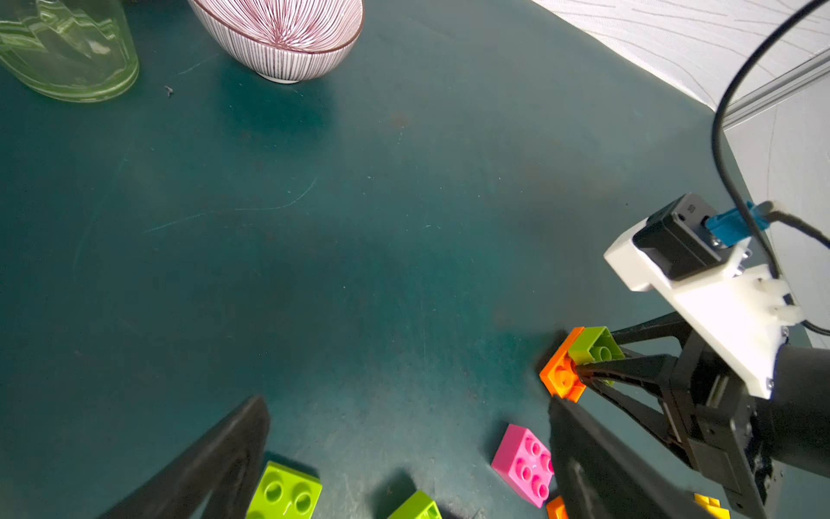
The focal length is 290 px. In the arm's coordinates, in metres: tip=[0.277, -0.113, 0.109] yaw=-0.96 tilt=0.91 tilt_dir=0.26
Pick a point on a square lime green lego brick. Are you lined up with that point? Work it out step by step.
Square lime green lego brick: pixel (286, 494)
Where the gripper would land, going straight down: (348, 394)
Error right in the image ≈ -0.030 m
Error up in the image ≈ -0.043 m
Image right, in the arm's axes = (cos(yaw), sin(yaw)) = (cos(-0.96), sin(-0.96)) = (0.574, -0.819)
Image up, in the arm's axes = (-sin(yaw), cos(yaw)) = (0.819, 0.574)
Move = error right * image right + error up * image up = -0.030 * (0.574, -0.819) + (-0.043) * (0.819, 0.574) = (-0.052, 0.000) m
Goal = tip + move = (0.277, -0.113) + (-0.052, 0.000) = (0.225, -0.113) m
Length of the move = sqrt((-0.052)^2 + 0.000^2) = 0.052 m
Lined up (within 0.02 m)? 0.052 >= 0.02, so no
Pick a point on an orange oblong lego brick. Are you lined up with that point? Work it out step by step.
Orange oblong lego brick: pixel (560, 379)
Where the gripper would land, going straight down: (348, 394)
Error right in the image ≈ 0.167 m
Error up in the image ≈ 0.006 m
Image right, in the arm's axes = (cos(yaw), sin(yaw)) = (cos(-0.96), sin(-0.96)) = (0.574, -0.819)
Image up, in the arm's axes = (-sin(yaw), cos(yaw)) = (0.819, 0.574)
Move = error right * image right + error up * image up = 0.167 * (0.574, -0.819) + 0.006 * (0.819, 0.574) = (0.101, -0.133) m
Goal = tip + move = (0.277, -0.113) + (0.101, -0.133) = (0.378, -0.246) m
Length of the move = sqrt(0.101^2 + (-0.133)^2) = 0.167 m
Lined up (within 0.02 m)? 0.167 >= 0.02, so no
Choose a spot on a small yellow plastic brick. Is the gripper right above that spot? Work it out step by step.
Small yellow plastic brick: pixel (710, 503)
Where the gripper would land, going straight down: (348, 394)
Error right in the image ≈ 0.339 m
Error up in the image ≈ -0.096 m
Image right, in the arm's axes = (cos(yaw), sin(yaw)) = (cos(-0.96), sin(-0.96)) = (0.574, -0.819)
Image up, in the arm's axes = (-sin(yaw), cos(yaw)) = (0.819, 0.574)
Move = error right * image right + error up * image up = 0.339 * (0.574, -0.819) + (-0.096) * (0.819, 0.574) = (0.116, -0.333) m
Goal = tip + move = (0.277, -0.113) + (0.116, -0.333) = (0.393, -0.446) m
Length of the move = sqrt(0.116^2 + (-0.333)^2) = 0.353 m
Lined up (within 0.02 m)? 0.353 >= 0.02, so no
